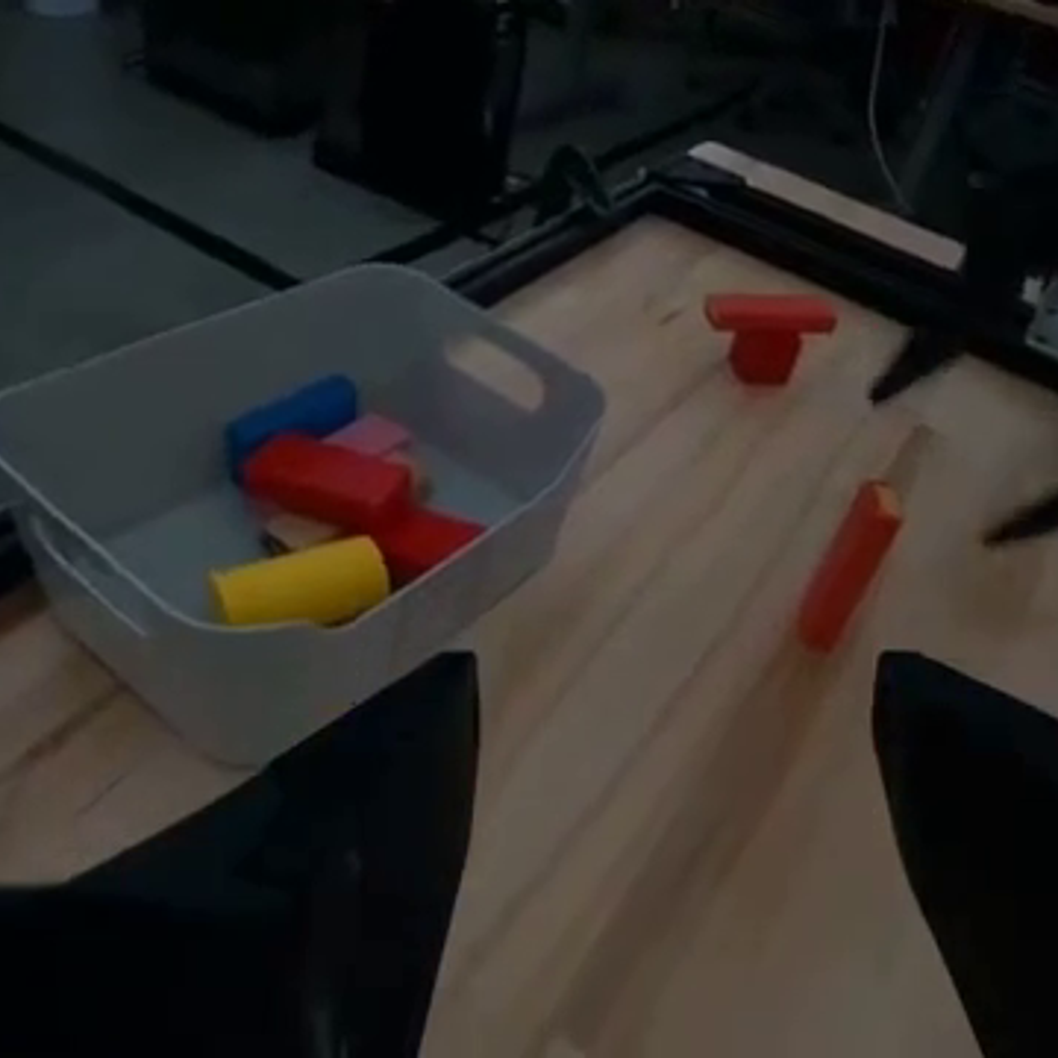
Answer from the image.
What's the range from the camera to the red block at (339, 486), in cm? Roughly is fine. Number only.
38
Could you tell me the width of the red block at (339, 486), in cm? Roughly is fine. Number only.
3
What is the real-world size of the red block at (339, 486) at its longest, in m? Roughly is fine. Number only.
0.07
